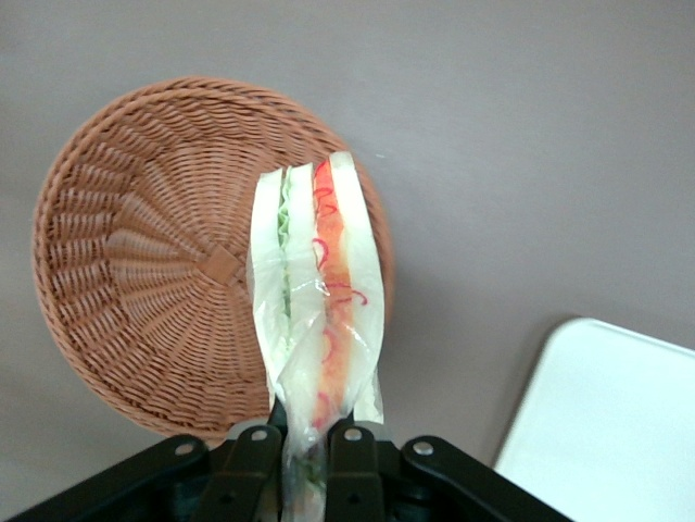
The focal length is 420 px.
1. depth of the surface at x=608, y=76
0.338 meters.
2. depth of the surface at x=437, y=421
0.395 meters.
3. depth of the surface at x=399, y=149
0.358 meters.
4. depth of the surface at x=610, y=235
0.357 meters.
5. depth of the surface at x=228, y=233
0.363 meters.
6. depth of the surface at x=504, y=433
0.392 meters.
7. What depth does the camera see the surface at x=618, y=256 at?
0.359 meters.
